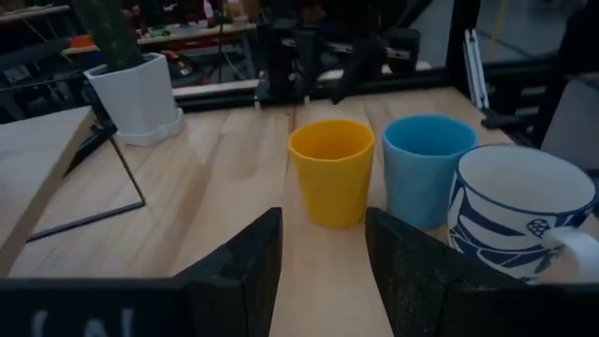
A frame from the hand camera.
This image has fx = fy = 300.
(1) Looking at the picture, what's the actual width of the orange mug at pixel (331, 172) in metres?
Solution: Around 0.074 meters, I'd say.
(2) how long the orange mug at pixel (331, 172) in real life
In metres, please.
Solution: About 0.121 meters.
